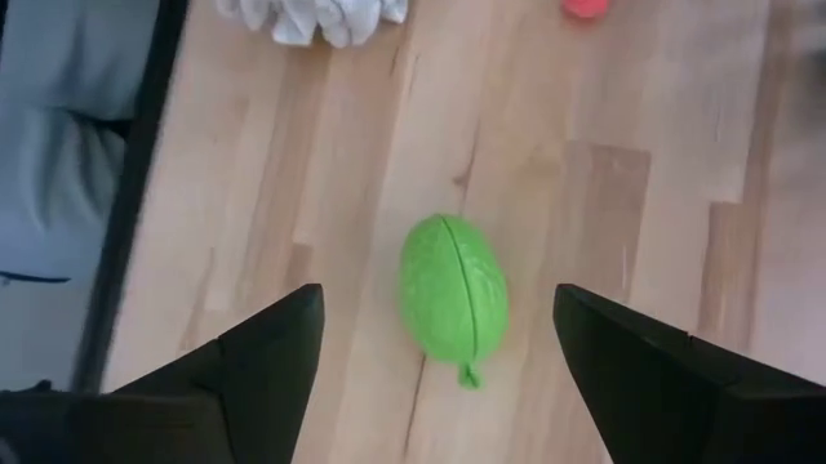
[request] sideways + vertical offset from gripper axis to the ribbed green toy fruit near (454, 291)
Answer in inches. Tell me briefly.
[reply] You'd move 0.5 in right and 1.4 in down.
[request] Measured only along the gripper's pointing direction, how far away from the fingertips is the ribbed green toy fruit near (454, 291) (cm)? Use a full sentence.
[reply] In the pointing direction, the distance still to close between the jaws and the ribbed green toy fruit near (454, 291) is 7.3 cm.
